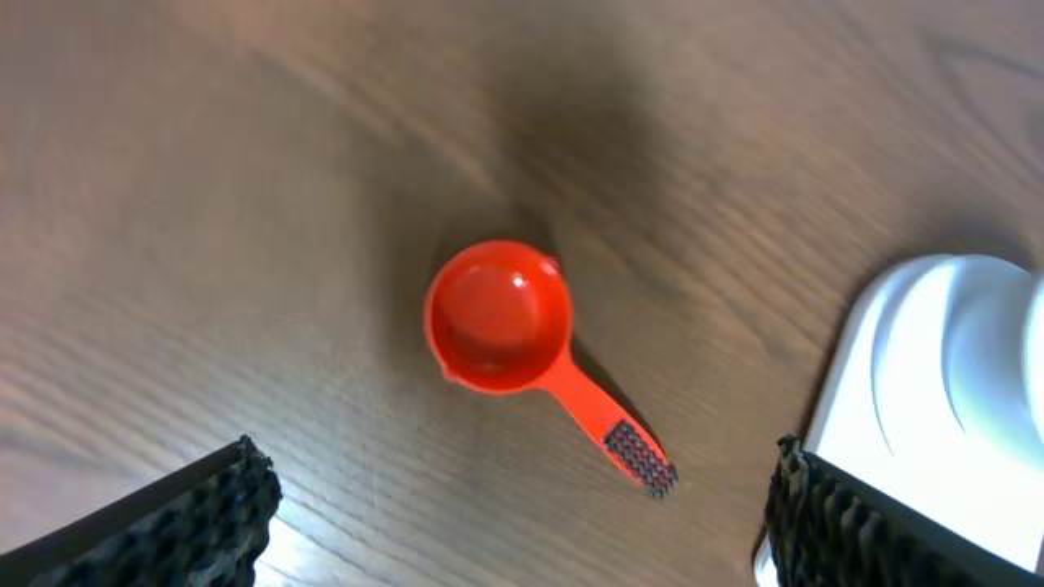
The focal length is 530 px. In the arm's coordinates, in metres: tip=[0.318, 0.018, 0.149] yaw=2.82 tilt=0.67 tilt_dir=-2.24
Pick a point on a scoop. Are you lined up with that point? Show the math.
Scoop: at (498, 307)
Going straight down, the gripper lands at: (436, 420)
Error right in the picture ≈ 0.028 m
Error up in the picture ≈ 0.053 m
Picture right, in the arm's axes = (cos(yaw), sin(yaw)) = (cos(2.82), sin(2.82)) = (-0.949, 0.316)
Picture up, in the arm's axes = (-sin(yaw), cos(yaw)) = (-0.316, -0.949)
Move = error right × picture right + error up × picture up = 0.028 × (-0.949, 0.316) + 0.053 × (-0.316, -0.949) = (-0.043, -0.041) m
Target = tip + move = (0.318, 0.018) + (-0.043, -0.041) = (0.275, -0.023) m
Length of the move = √((-0.043)² + (-0.041)²) = 0.059 m
Lined up (within 0.02 m)? 0.059 ≥ 0.02, so no
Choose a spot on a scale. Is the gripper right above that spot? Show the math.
Scale: at (886, 431)
Going straight down, the gripper lands at: (436, 420)
Error right in the picture ≈ 0.227 m
Error up in the picture ≈ -0.007 m
Picture right, in the arm's axes = (cos(yaw), sin(yaw)) = (cos(2.82), sin(2.82)) = (-0.949, 0.316)
Picture up, in the arm's axes = (-sin(yaw), cos(yaw)) = (-0.316, -0.949)
Move = error right × picture right + error up × picture up = 0.227 × (-0.949, 0.316) + (-0.007) × (-0.316, -0.949) = (-0.213, 0.078) m
Target = tip + move = (0.318, 0.018) + (-0.213, 0.078) = (0.105, 0.096) m
Length of the move = √((-0.213)² + 0.078²) = 0.227 m
Lined up (within 0.02 m)? 0.227 ≥ 0.02, so no
